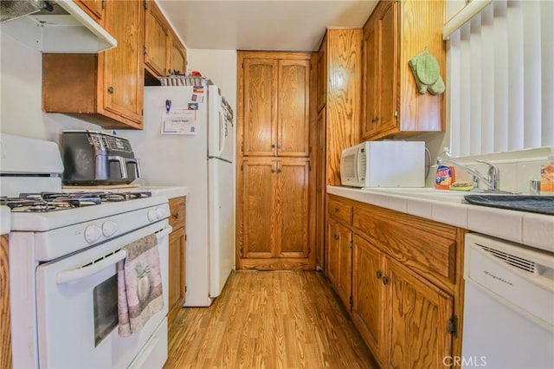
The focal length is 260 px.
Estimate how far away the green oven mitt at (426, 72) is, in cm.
164.9
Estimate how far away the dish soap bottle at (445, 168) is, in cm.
155.5
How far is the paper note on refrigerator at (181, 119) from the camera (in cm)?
188.6
